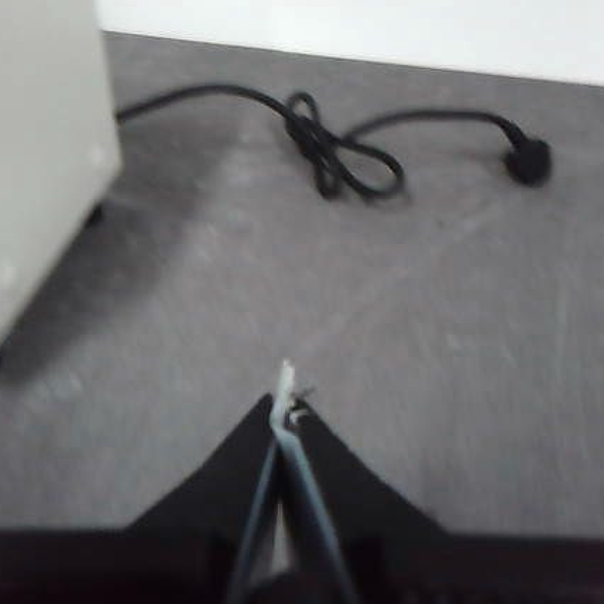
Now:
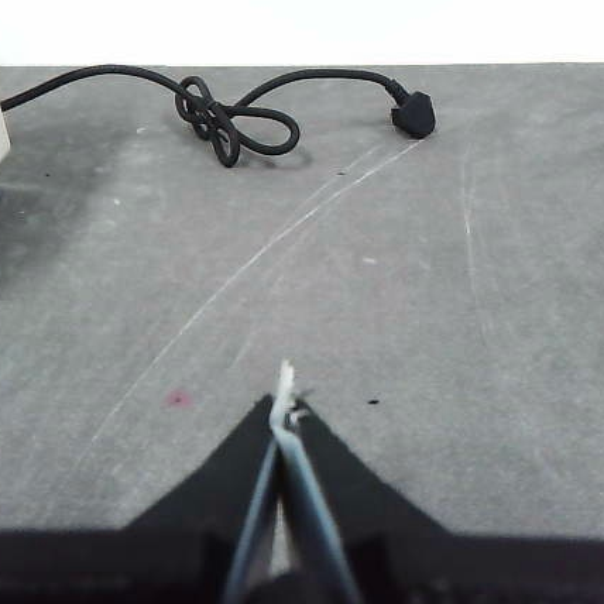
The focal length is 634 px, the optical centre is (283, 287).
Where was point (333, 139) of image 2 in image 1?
[438, 174]
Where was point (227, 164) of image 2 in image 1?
[326, 195]
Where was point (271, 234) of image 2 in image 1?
[358, 294]
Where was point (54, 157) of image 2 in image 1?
[159, 164]
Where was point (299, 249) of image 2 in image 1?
[384, 316]
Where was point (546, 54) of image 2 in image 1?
out of view
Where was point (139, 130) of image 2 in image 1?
[244, 137]
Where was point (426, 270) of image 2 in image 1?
[510, 365]
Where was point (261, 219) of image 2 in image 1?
[350, 272]
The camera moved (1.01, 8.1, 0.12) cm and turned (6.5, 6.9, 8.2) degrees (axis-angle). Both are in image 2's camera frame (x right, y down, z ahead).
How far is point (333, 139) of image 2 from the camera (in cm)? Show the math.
In image 1: (438, 174)
Lens distortion: small
Corrected for the turn = (438, 174) rotated by (-6.5, -6.9, -8.2) degrees = (346, 234)
Disparity in y = 234 - 139 = 95 px
Pixels from centre = 234 - 287 = -53 px
Depth = (focal length * move down - pixels from centre * move ahead) / disparity = (634 * 8.1 - (-53) * 0.12) / 95 = (5135.4 - (-6.36)) / 95 = 5141.76 / 95 = 54.1 cm
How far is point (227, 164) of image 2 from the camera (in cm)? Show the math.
In image 1: (326, 195)
Lens distortion: small
Corrected for the turn = (326, 195) rotated by (-6.5, -6.9, -8.2) degrees = (241, 268)
Disparity in y = 268 - 164 = 104 px
Pixels from centre = 268 - 287 = -19 px
Depth = (focal length * move down - pixels from centre * move ahead) / disparity = (634 * 8.1 - (-19) * 0.12) / 104 = (5135.4 - (-2.28)) / 104 = 5137.68 / 104 = 49.4 cm
